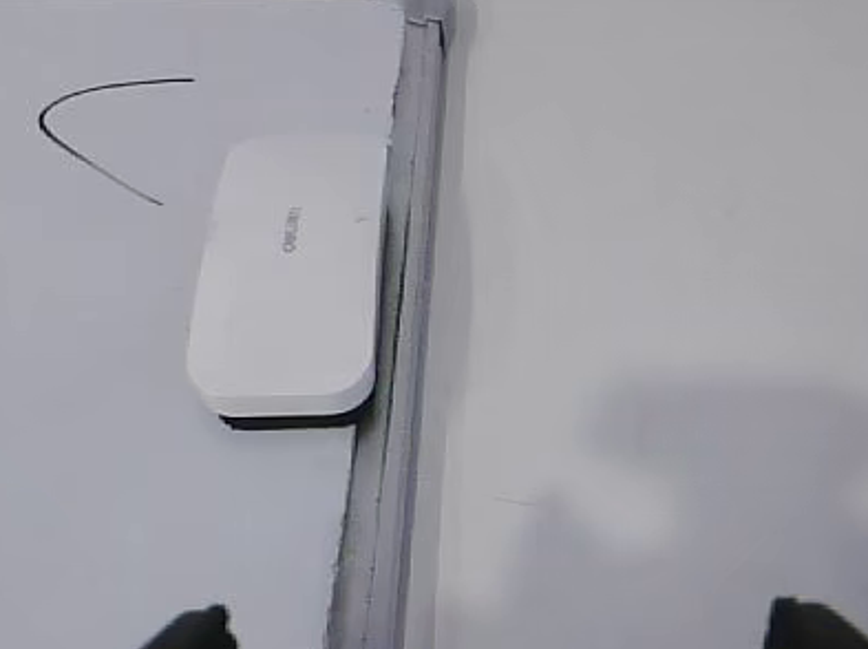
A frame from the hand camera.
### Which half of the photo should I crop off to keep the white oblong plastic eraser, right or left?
right

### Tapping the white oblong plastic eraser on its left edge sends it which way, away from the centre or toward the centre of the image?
toward the centre

